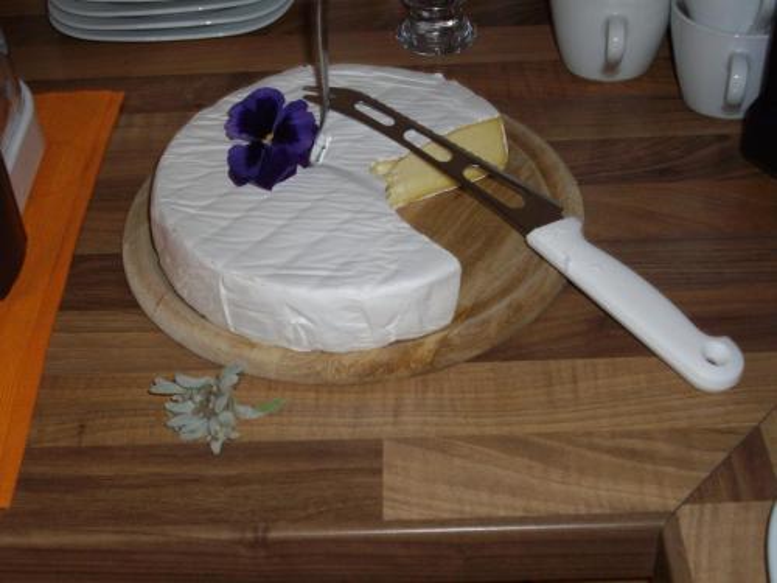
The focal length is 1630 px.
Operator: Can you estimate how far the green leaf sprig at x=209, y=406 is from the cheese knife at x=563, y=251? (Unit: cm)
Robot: 19.5 centimeters
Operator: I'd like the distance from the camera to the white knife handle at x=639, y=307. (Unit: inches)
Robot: 31.6 inches
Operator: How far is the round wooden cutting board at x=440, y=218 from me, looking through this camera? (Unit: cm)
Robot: 89.5 centimeters
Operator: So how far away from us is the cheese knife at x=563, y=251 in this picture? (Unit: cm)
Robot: 82.8 centimeters
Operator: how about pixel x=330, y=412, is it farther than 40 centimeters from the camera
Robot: yep
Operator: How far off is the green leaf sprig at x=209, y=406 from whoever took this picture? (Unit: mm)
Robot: 802 millimeters
